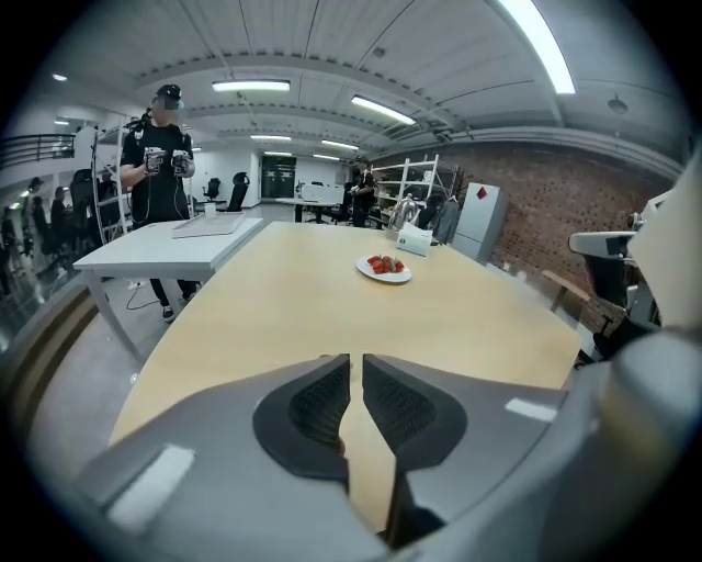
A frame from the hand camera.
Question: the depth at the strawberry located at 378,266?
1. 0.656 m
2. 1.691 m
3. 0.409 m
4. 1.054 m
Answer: 3.

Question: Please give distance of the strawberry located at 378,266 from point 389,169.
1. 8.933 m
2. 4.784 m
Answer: 2.

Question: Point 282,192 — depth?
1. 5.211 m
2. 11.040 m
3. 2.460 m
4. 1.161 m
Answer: 1.

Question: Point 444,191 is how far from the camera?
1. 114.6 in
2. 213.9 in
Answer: 1.

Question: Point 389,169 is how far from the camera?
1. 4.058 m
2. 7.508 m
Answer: 1.

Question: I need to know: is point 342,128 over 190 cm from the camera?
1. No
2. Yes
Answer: 2.

